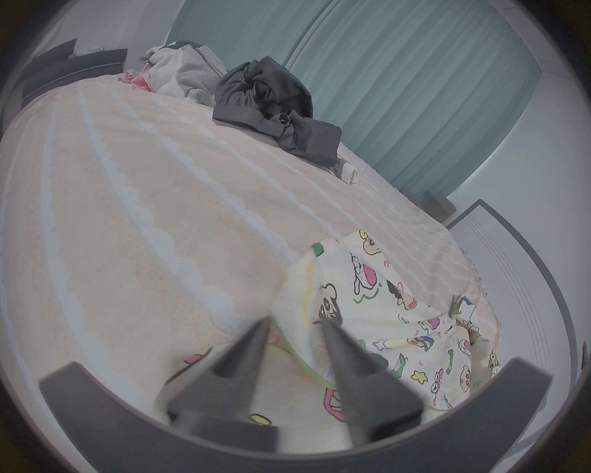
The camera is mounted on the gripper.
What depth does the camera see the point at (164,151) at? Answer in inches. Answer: Roughly 5.5in
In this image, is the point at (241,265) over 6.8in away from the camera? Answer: No
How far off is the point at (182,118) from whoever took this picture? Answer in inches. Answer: Roughly 7.9in
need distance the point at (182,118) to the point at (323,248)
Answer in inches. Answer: Roughly 12.4in
